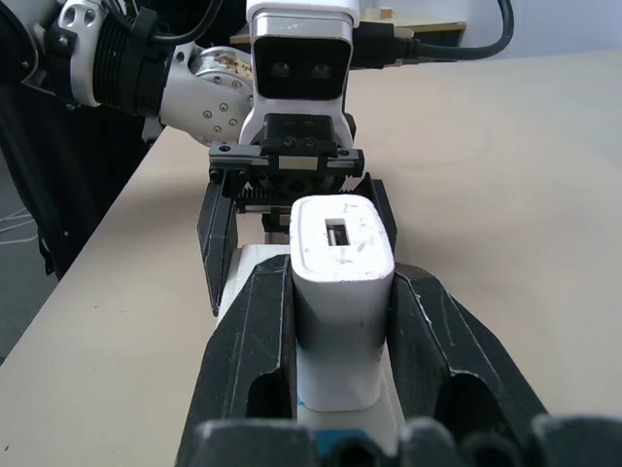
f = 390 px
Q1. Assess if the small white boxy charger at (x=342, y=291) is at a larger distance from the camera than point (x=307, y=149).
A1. No.

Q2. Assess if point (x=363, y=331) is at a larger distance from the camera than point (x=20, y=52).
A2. No.

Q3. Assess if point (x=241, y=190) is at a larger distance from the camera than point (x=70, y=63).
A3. No.

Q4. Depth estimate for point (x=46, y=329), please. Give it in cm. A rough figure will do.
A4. 20 cm.

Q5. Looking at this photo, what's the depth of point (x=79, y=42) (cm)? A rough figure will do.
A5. 22 cm.

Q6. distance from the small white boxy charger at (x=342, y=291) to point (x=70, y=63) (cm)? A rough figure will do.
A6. 24 cm.

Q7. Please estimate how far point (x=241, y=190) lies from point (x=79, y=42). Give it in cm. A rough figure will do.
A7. 14 cm.

